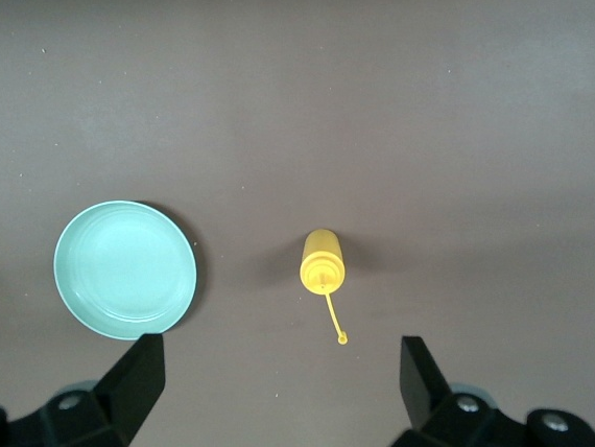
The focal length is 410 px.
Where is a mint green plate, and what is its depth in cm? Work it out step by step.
Position in the image: (125, 266)
Edge pixels: (56, 285), (192, 253)
Span in pixels = sqrt((192 - 56)^2 + (285 - 253)^2) = 140 px
Real span: about 19.7 cm
Distance = focal length * real span / span in pixels = 410 * 19.7 / 140 = 57.7 cm
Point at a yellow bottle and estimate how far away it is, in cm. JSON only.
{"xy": [323, 266], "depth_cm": 41.7}
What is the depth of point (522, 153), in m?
0.54
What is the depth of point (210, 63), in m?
0.54
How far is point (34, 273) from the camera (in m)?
0.58
